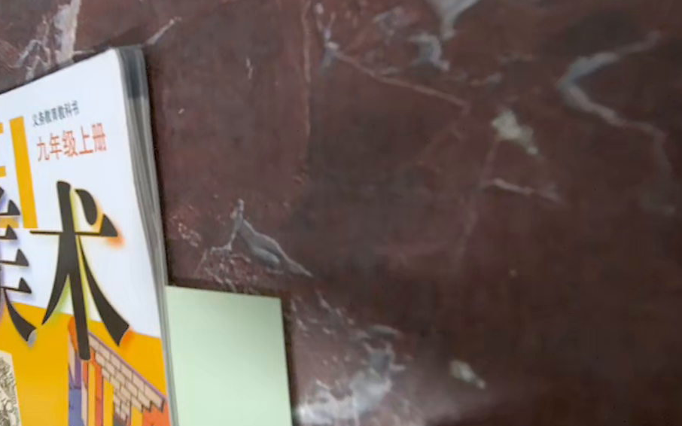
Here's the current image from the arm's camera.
### How much distance separates the camera from point 472,145? Tell me briefly.
Somewhere near 0.093 meters.

### From the camera, how far is point 137,267? Tell me briefly.
About 0.131 meters.

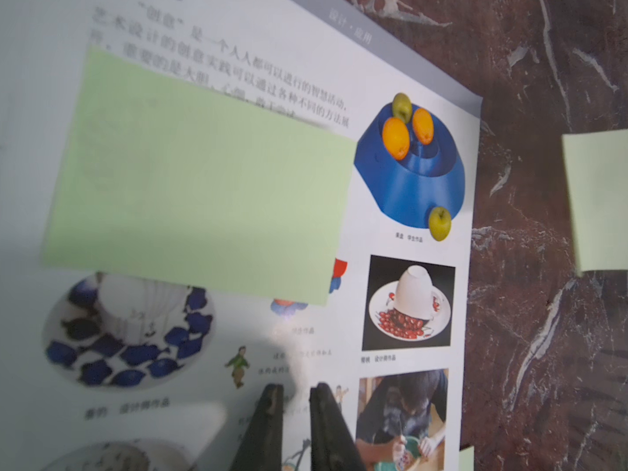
### How much distance separates the camera from point 371,36? Tell me briefly.
Somewhere near 0.129 meters.

### From the camera, how far is point 250,256? Tell me briefly.
About 0.090 meters.

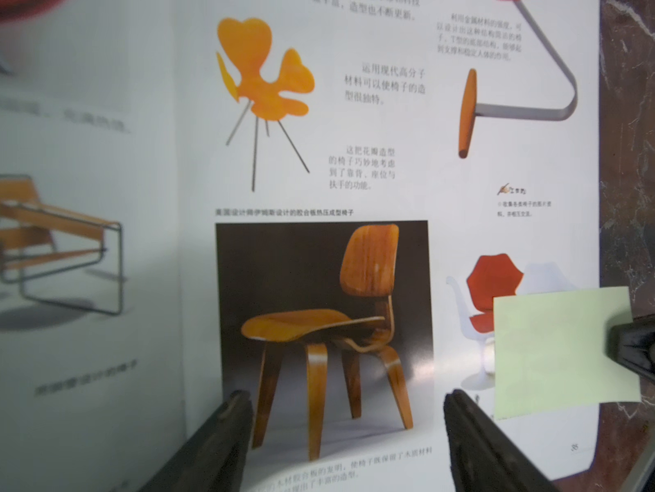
### How much distance separates the camera from point 105,177? Tell me briefly.
Somewhere near 0.084 meters.

### From the camera, how far is point 248,387? Tell me briefly.
About 0.100 meters.

